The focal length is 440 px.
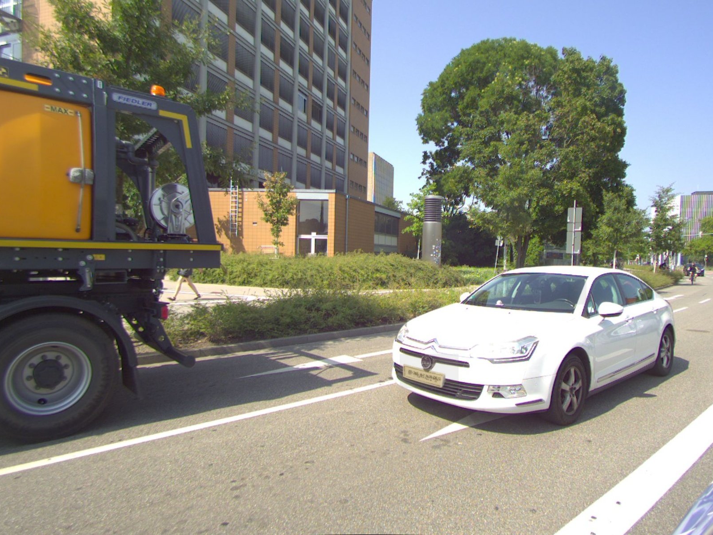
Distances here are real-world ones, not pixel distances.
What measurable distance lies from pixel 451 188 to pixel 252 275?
26.2 meters

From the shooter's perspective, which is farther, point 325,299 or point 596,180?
point 596,180

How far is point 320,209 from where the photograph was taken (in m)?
30.9

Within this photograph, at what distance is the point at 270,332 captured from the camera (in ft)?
27.4

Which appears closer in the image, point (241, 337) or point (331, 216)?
point (241, 337)

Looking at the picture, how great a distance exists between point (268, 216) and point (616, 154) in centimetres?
2594

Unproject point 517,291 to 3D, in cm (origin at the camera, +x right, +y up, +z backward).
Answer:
(233, -34, -632)

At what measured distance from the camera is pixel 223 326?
7940 millimetres

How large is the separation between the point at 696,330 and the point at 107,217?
11616 mm

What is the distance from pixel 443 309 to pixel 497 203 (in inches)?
404

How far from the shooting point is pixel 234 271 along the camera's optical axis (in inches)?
769

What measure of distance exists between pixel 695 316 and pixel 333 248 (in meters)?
18.1

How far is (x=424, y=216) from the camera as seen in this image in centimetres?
2162

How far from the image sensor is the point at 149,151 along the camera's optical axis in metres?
6.30

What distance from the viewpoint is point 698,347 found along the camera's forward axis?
7659 mm

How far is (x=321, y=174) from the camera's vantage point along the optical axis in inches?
2027

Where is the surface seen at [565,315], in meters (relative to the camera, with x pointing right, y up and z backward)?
(2.06, -0.46, -4.31)

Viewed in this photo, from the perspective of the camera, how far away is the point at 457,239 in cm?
4653

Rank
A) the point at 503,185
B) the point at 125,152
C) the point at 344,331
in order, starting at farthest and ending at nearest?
the point at 503,185 → the point at 344,331 → the point at 125,152

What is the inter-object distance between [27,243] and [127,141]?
246 cm

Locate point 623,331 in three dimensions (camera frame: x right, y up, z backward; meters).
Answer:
(2.95, -0.68, -4.80)

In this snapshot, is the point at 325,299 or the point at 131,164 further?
the point at 325,299

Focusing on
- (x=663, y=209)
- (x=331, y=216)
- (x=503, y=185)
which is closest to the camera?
(x=503, y=185)
